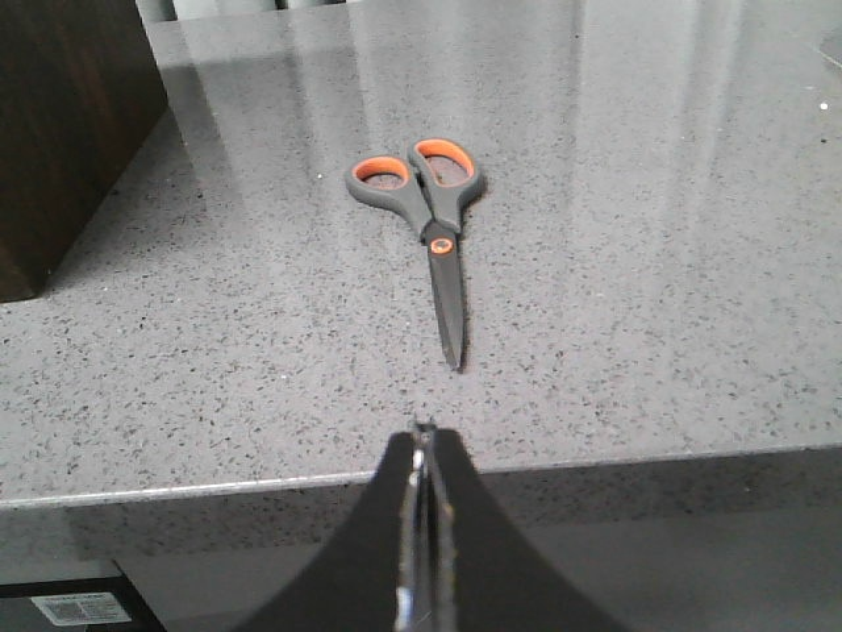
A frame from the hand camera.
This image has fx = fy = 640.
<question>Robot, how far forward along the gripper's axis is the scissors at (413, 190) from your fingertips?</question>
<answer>26.6 centimeters</answer>
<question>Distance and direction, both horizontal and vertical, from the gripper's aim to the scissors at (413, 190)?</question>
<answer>0.4 centimeters left, 0.2 centimeters up</answer>
